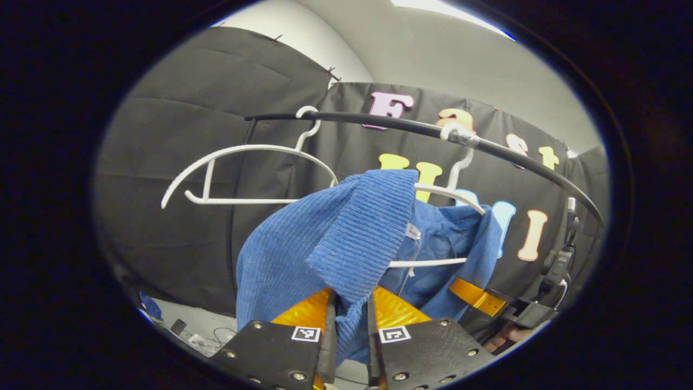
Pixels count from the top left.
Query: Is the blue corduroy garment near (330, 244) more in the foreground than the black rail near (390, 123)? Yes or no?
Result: Yes
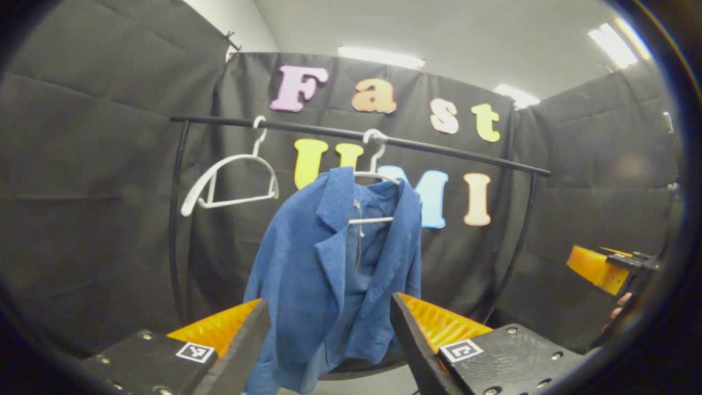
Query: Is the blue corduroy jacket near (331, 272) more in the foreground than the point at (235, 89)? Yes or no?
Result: Yes
